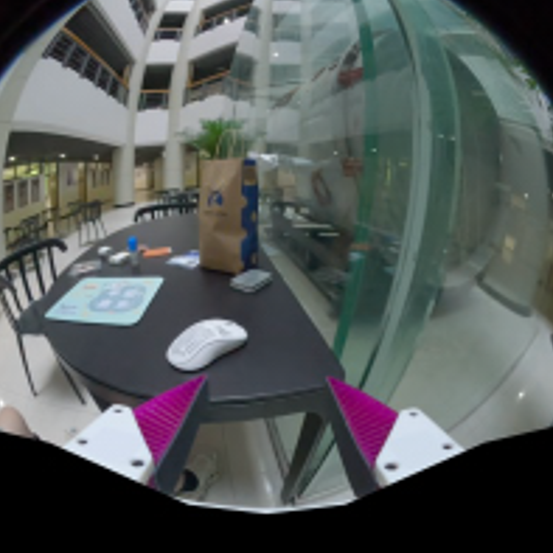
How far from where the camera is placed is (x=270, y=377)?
299mm

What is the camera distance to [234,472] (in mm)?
738

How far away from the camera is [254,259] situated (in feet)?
2.180

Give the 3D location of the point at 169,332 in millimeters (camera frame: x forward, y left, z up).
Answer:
(370, 175, -91)

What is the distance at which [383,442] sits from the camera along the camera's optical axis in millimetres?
77

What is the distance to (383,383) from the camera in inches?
12.26

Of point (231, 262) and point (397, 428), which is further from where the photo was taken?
point (231, 262)

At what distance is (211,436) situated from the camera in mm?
901

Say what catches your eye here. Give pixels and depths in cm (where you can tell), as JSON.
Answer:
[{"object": "brown paper bag", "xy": [225, 217], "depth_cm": 56.9}, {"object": "white mouse", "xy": [206, 341], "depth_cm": 31.3}, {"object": "light teal mouse mat", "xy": [108, 301], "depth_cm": 43.6}, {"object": "curved glass wall", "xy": [444, 189]}, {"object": "dark round table", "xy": [284, 357], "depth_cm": 33.8}, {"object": "green plant", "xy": [217, 138], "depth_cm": 432.4}]

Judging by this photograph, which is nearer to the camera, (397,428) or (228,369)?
(397,428)

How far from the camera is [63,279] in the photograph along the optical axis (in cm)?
52.1

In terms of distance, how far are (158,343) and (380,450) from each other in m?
0.352

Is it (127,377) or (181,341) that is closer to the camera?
(127,377)

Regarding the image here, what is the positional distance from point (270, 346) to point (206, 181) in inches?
17.03

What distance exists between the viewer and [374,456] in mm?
69

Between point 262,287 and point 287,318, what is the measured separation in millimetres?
138

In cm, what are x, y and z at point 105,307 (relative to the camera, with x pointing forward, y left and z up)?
(41.6, 35.4, -5.9)

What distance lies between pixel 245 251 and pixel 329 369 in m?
0.380
